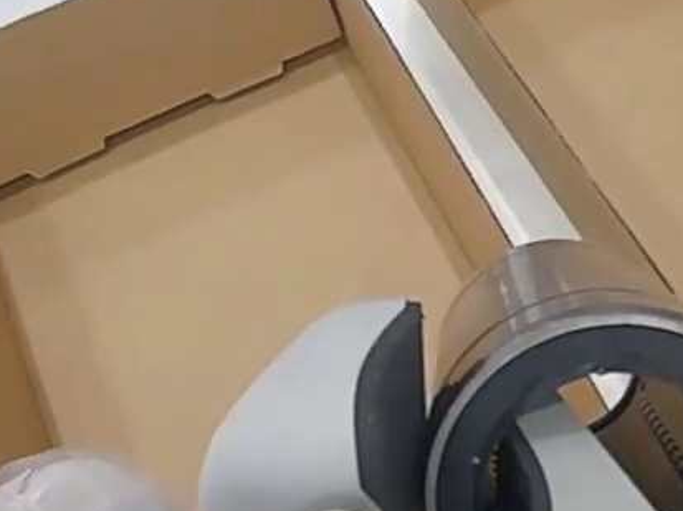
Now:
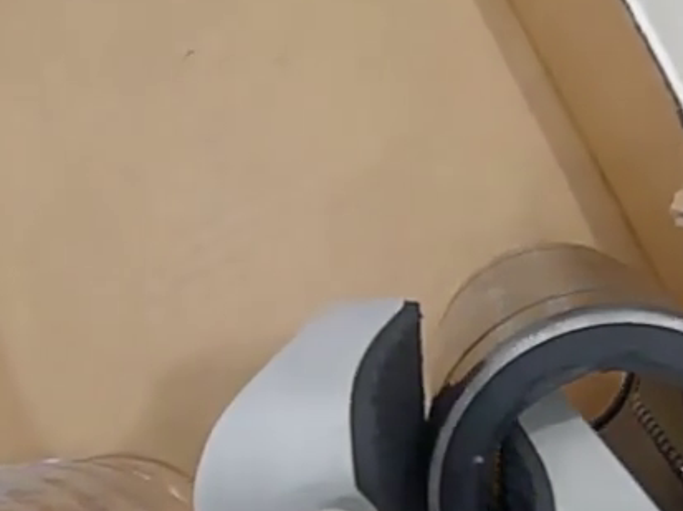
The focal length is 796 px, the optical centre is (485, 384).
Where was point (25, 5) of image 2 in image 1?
[166, 250]
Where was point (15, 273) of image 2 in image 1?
[151, 410]
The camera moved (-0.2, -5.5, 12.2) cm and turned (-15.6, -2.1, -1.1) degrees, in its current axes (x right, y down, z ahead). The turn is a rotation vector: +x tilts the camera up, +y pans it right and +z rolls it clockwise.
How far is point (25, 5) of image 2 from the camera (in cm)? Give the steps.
In image 1: (166, 250)
Lens distortion: too large to triangulate
Depth: about 22.4 cm
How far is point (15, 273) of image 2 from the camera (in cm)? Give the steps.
In image 1: (151, 410)
Lens distortion: too large to triangulate
Depth: about 21.9 cm
